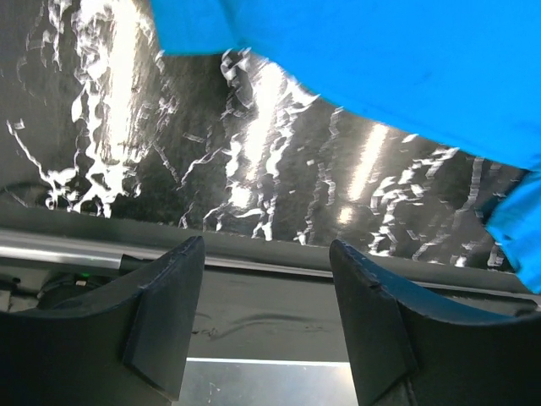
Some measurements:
From this vantage point, how far off is the spot at pixel <287, 126> (centimeters)? Around 25.9 cm.
Would you say the spot at pixel <277, 135> sits under 43 cm away from the camera? yes
What's the distance from my viewpoint to the spot at pixel <478, 63> (centimeters)? Depth: 25.6 cm.
